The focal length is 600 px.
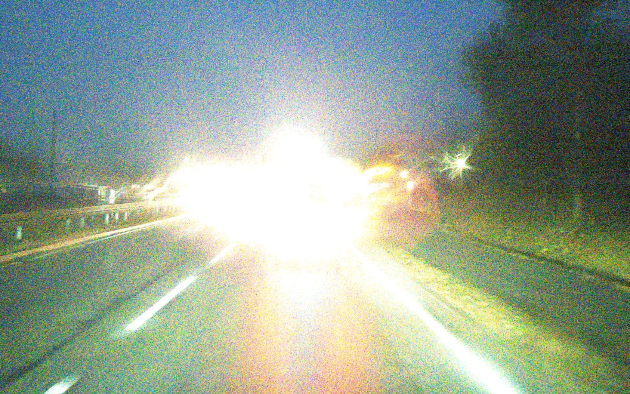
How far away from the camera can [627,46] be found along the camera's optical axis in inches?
622

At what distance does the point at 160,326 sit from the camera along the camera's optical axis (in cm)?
684

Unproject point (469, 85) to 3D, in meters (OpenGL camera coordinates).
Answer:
(7.70, 5.30, -30.22)

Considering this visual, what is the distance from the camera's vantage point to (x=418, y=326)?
7246 millimetres

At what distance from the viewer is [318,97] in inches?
3075

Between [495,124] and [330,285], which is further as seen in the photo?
[495,124]

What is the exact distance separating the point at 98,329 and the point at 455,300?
445cm

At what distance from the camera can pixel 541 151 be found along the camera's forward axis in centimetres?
2130

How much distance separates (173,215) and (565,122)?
61.2 ft

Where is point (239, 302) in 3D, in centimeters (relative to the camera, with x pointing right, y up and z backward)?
(-104, -138, -828)

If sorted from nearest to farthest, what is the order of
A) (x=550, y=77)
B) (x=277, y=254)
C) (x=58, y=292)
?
(x=58, y=292), (x=277, y=254), (x=550, y=77)

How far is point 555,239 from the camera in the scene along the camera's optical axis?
54.0 feet

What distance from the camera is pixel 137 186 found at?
21.9 metres

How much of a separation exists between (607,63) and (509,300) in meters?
10.5

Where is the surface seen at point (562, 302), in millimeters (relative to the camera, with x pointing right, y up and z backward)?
(3188, -1291, -7860)

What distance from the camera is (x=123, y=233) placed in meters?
19.9

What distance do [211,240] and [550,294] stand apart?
10921 mm

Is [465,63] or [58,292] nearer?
[58,292]

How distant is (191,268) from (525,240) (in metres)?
10.4

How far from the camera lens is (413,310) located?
321 inches

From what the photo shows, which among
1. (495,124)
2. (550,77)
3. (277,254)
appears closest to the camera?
(277,254)

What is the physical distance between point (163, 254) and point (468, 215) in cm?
2145

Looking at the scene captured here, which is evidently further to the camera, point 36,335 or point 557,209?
point 557,209
